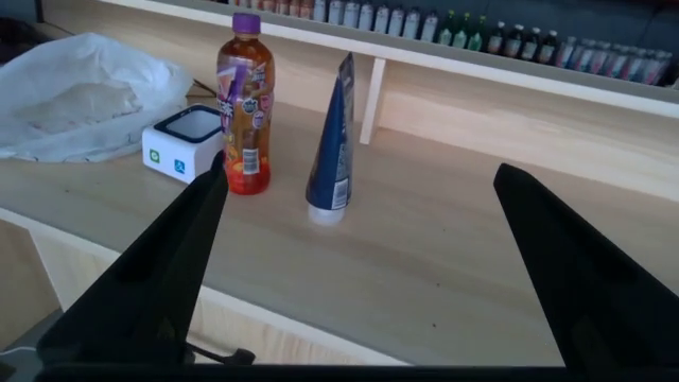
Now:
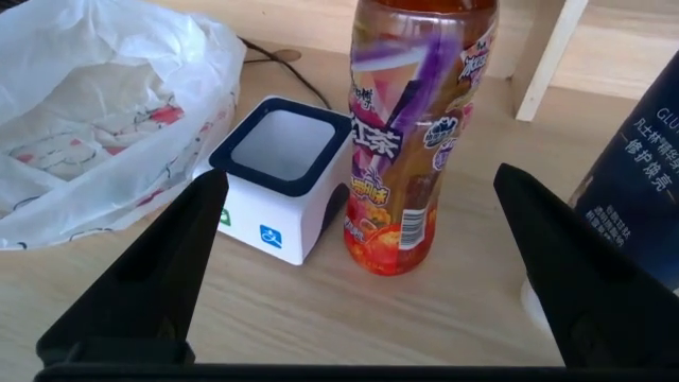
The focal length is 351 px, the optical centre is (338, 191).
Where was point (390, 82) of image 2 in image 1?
[226, 80]
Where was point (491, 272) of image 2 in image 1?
[300, 200]
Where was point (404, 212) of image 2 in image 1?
[244, 150]
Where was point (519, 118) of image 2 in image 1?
[361, 142]
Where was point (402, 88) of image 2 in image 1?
[229, 83]
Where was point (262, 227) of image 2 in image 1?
[175, 161]
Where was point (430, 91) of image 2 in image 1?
[239, 85]
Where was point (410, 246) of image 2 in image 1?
[249, 172]
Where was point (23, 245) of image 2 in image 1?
[36, 159]
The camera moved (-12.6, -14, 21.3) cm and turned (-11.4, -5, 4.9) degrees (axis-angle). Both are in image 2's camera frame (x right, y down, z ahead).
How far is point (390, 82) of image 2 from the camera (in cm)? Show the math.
Match in image 1: (226, 80)
Lens distortion: small
With the camera's turn undone = (226, 80) rotated by (11.4, 5, -4.9) degrees = (238, 11)
Parallax in x = 238 - 390 = -152 px
Pixels from centre = 238 - 338 = -100 px
Depth = (focal length * move right - pixels from centre * move ahead) / parallax = (351 * (-12.6) - (-100) * 21.3) / (-152) = (-4422.6 - (-2130)) / (-152) = -2292.6 / (-152) = 15.1 cm
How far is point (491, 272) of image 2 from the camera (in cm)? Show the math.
Match in image 1: (300, 200)
Lens distortion: small
With the camera's turn undone = (300, 200) rotated by (11.4, 5, -4.9) degrees = (328, 132)
Parallax in x = 328 - 491 = -163 px
Pixels from centre = 328 - 338 = -10 px
Depth = (focal length * move right - pixels from centre * move ahead) / parallax = (351 * (-12.6) - (-10) * 21.3) / (-163) = (-4422.6 - (-213)) / (-163) = -4209.6 / (-163) = 25.8 cm
